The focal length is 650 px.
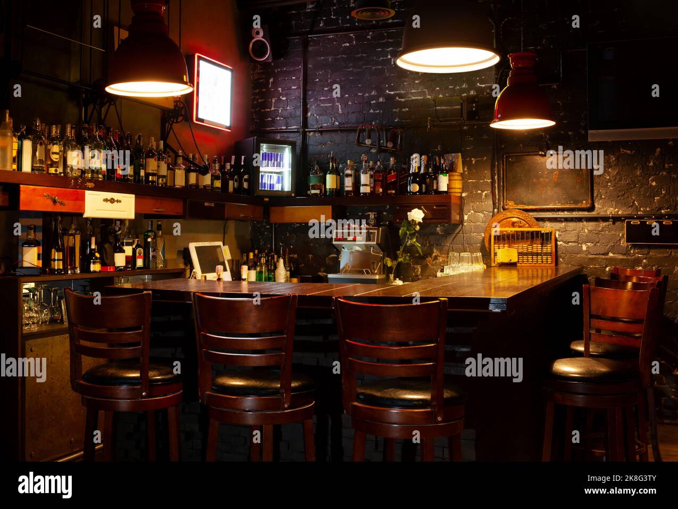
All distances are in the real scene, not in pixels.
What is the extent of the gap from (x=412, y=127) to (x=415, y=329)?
15.0 feet

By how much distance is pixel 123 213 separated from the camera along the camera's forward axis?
4550 millimetres

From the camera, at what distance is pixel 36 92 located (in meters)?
4.39

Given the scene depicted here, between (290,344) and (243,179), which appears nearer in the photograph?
(290,344)

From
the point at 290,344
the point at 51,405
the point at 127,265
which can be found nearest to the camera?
the point at 290,344

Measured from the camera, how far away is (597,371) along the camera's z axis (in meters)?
2.91

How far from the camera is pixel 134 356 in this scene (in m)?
2.72

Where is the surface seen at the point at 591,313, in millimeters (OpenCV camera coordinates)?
(1275, 299, 3299)

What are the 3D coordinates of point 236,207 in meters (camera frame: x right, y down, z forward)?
(-0.96, -0.44, 6.09)

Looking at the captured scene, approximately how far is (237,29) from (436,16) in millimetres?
4599

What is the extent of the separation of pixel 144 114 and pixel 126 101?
25cm

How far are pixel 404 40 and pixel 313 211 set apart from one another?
3.58 meters

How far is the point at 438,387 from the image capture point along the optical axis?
2335 mm

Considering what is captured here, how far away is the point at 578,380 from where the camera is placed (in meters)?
2.90

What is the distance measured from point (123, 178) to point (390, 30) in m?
3.35

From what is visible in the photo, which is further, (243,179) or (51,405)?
(243,179)

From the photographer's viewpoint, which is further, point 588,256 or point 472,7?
point 588,256

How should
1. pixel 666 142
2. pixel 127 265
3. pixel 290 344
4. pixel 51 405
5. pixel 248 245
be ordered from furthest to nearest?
1. pixel 248 245
2. pixel 666 142
3. pixel 127 265
4. pixel 51 405
5. pixel 290 344

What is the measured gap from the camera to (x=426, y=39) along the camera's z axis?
9.41 ft

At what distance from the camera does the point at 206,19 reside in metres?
6.40

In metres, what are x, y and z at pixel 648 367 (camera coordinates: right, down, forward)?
(1.47, 0.54, 3.11)

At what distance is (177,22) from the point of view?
5.95m

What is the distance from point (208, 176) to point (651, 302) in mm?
3923
